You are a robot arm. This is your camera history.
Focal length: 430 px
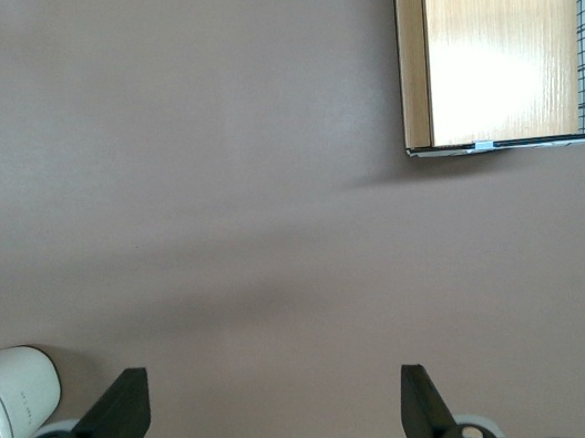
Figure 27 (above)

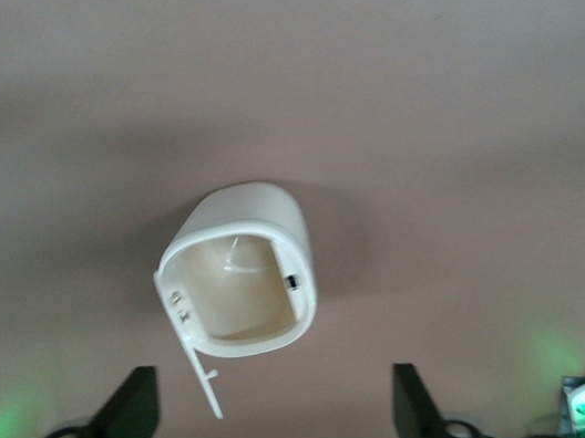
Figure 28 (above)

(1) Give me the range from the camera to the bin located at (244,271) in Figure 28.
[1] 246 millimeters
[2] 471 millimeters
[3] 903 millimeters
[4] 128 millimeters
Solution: 2
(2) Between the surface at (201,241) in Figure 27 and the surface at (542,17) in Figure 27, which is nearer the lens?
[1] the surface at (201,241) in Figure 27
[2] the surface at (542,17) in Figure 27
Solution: 2
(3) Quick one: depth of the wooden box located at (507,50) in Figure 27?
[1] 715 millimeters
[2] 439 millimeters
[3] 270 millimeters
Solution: 2
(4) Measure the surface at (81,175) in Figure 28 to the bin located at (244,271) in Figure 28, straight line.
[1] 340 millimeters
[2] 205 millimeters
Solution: 2
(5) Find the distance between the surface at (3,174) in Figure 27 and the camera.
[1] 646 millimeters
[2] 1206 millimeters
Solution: 1
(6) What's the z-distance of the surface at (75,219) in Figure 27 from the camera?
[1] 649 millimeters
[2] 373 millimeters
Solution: 1
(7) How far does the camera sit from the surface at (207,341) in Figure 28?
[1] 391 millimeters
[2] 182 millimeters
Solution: 1
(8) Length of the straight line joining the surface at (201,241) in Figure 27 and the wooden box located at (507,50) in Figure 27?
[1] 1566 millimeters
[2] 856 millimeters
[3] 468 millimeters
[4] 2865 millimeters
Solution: 3
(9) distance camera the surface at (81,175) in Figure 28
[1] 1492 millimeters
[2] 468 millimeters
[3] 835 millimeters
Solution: 2
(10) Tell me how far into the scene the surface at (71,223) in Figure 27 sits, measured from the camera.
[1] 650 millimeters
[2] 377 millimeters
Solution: 1
